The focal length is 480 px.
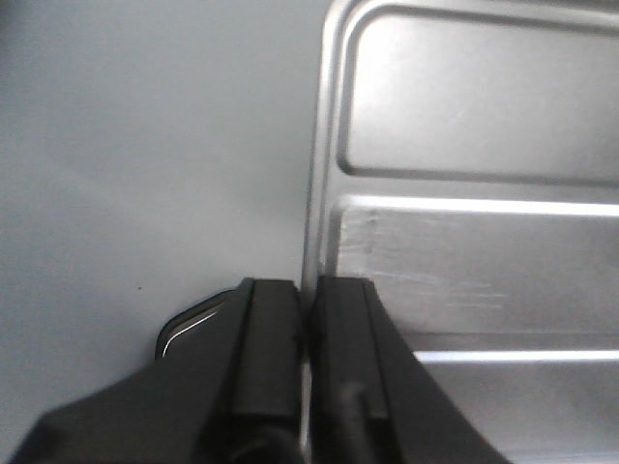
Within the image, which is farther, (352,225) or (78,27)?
(78,27)

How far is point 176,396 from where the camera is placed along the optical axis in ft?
0.223

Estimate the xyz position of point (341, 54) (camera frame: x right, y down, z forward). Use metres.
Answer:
(0.011, -0.040, 0.124)

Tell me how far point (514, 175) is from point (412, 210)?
3.2 centimetres

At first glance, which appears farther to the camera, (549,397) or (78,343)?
(78,343)

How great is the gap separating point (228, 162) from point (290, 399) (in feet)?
2.879

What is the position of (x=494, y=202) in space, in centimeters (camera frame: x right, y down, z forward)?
(5.9, -0.2, 14.5)

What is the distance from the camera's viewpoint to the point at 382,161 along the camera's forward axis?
136 millimetres

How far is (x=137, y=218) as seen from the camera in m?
0.933

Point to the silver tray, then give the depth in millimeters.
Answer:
(483,145), 141 millimeters

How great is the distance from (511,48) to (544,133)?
0.088 feet

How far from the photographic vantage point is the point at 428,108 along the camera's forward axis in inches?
5.36

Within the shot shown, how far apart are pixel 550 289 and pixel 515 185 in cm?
3.7

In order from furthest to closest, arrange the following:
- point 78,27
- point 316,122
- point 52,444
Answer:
1. point 78,27
2. point 316,122
3. point 52,444

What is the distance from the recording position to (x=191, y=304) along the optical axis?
0.955 meters

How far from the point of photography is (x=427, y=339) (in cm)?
14.3

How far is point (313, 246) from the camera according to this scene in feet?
0.418

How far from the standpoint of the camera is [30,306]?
956 millimetres
